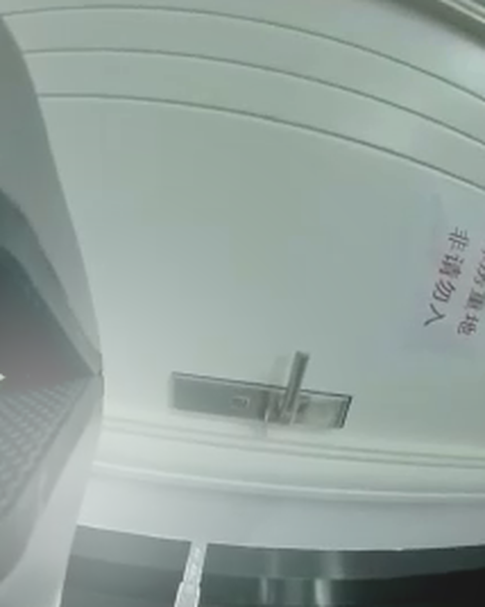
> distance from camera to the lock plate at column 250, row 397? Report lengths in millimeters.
595 mm.
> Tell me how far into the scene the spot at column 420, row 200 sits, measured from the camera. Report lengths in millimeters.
558 mm.
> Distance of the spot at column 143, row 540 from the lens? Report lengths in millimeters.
607 mm.
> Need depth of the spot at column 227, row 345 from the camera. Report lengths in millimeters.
592 mm.
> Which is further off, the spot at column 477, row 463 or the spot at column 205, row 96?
The spot at column 477, row 463.
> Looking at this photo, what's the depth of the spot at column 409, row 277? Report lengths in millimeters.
577 mm.
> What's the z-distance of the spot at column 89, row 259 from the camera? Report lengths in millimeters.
559 mm.
